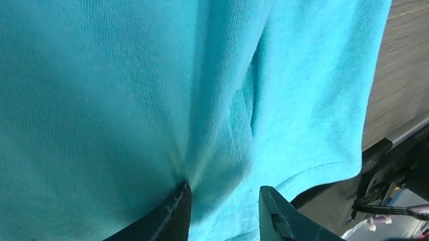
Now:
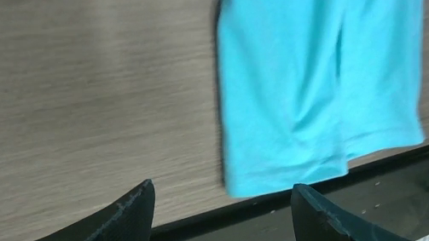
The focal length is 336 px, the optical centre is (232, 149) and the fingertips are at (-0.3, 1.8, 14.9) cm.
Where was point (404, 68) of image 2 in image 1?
[356, 86]
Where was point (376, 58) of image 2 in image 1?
[316, 73]
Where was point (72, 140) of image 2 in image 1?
out of view
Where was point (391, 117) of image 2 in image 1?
[327, 151]
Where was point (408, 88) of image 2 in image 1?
[357, 112]
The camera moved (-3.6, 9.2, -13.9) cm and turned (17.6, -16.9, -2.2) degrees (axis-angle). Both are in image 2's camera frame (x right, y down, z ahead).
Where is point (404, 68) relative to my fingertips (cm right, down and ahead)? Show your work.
Match in image 1: (356, 86)
Lens distortion: small
With the camera's turn undone = (356, 86) rotated by (-17.6, 16.9, 2.2) degrees = (486, 197)
Parallax in y = 197 - 68 = 129 px
Pixels from centre = 197 - 149 = 48 px
Depth = (focal length * move down - pixels from centre * move ahead) / parallax = (336 * 9.2 - 48 * (-13.9)) / 129 = (3091.2 - (-667.2)) / 129 = 3758.4 / 129 = 29.1 cm
Right of the camera = (x - centre x) * depth / focal length = (404 - 232) * 29.1 / 336 = 14.9 cm
Down from the camera = (y - centre y) * depth / focal length = (68 - 149) * 29.1 / 336 = -7.0 cm
From the fingertips = (right, down, depth) - fingertips = (14.9, -7.0, 29.1) - (-0.3, 1.8, 14.9) = (15.2, -8.8, 14.2) cm
Between the fingers? no
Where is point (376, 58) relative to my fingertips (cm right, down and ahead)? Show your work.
Match in image 1: (316, 73)
Lens distortion: small
With the camera's turn undone = (316, 73) rotated by (-17.6, 16.9, 2.2) degrees = (432, 181)
Parallax in y = 181 - 58 = 123 px
Pixels from centre = 181 - 149 = 32 px
Depth = (focal length * move down - pixels from centre * move ahead) / parallax = (336 * 9.2 - 32 * (-13.9)) / 123 = (3091.2 - (-444.8)) / 123 = 3536 / 123 = 28.7 cm
Right of the camera = (x - centre x) * depth / focal length = (376 - 232) * 28.7 / 336 = 12.3 cm
Down from the camera = (y - centre y) * depth / focal length = (58 - 149) * 28.7 / 336 = -7.8 cm
From the fingertips = (right, down, depth) - fingertips = (12.3, -7.8, 28.7) - (-0.3, 1.8, 14.9) = (12.6, -9.6, 13.8) cm
Between the fingers? no
